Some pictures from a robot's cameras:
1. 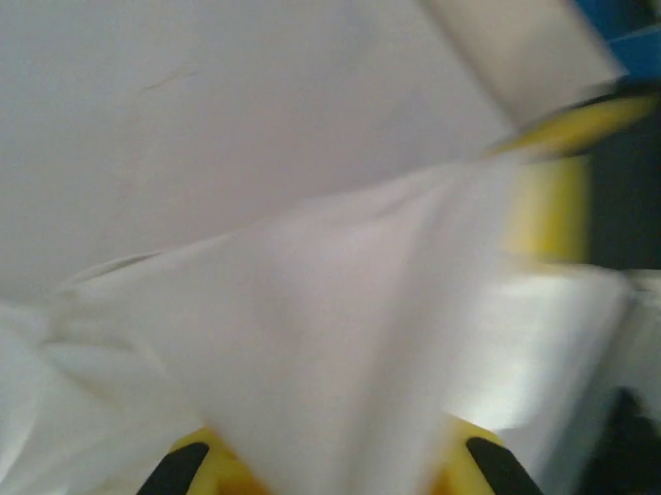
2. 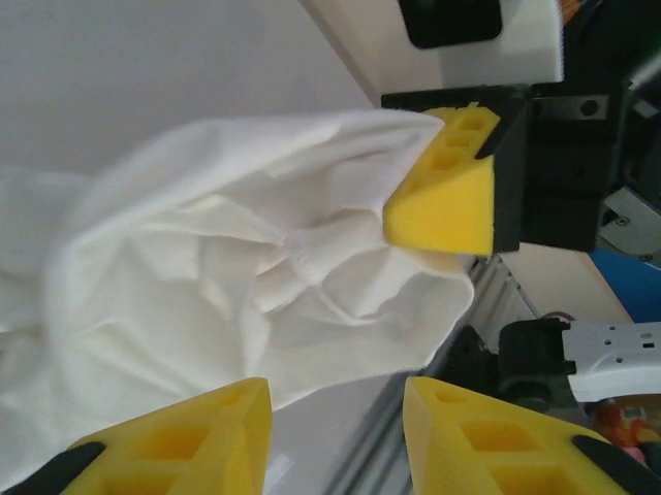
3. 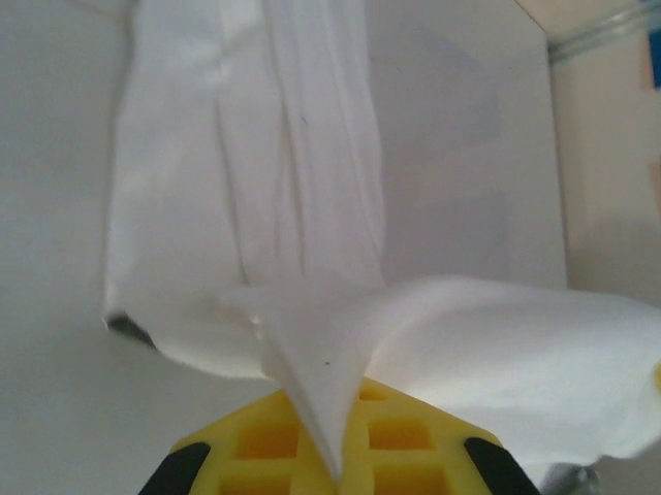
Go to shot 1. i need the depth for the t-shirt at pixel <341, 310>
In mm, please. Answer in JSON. {"answer_mm": 322}
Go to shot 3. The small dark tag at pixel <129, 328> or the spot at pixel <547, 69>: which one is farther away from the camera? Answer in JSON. {"answer": "spot at pixel <547, 69>"}
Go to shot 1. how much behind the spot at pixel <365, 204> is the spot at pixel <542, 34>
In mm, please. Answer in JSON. {"answer_mm": 169}
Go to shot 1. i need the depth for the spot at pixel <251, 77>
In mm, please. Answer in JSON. {"answer_mm": 385}
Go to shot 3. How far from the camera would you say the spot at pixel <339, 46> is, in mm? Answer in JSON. {"answer_mm": 342}
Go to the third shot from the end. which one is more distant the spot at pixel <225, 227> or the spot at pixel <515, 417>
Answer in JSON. {"answer": "spot at pixel <515, 417>"}
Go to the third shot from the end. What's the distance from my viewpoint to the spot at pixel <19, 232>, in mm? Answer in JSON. {"answer_mm": 248}
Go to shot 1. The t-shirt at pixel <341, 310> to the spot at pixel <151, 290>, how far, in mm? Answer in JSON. {"answer_mm": 140}
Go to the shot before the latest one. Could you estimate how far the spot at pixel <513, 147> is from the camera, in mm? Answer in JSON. {"answer_mm": 140}
